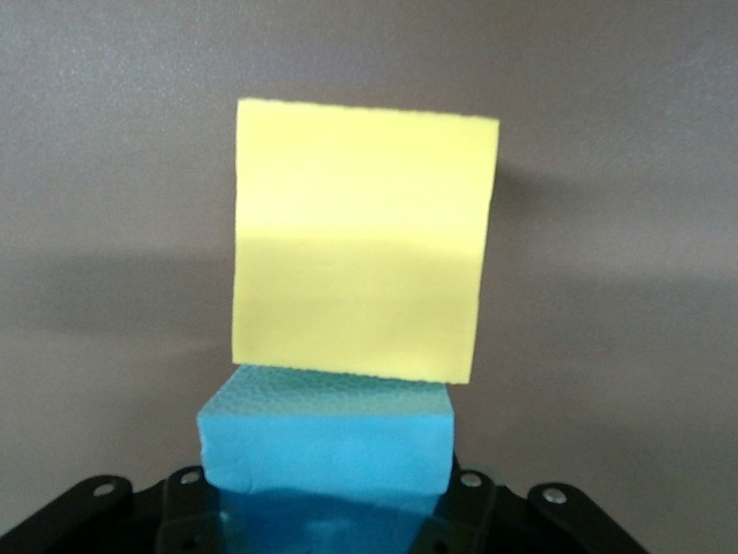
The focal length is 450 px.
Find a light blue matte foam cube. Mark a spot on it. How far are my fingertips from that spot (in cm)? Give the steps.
Where the fingertips would meet: pixel (344, 451), depth ~ 16.4 cm
Light blue matte foam cube: pixel (328, 446), depth ~ 10.7 cm
Forward = object depth - fingertip depth = 10.7 - 16.4 = -5.7 cm
Right of the fingertips ~ 0.0 cm
Down from the fingertips ~ -2.3 cm
Straight-line distance = sqrt(forward**2 + right**2 + down**2) = sqrt((-5.7)**2 + 0.0**2 + (-2.3)**2) = 6.1 cm
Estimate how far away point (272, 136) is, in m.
0.097
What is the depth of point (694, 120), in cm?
14.6
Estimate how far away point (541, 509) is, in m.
0.103
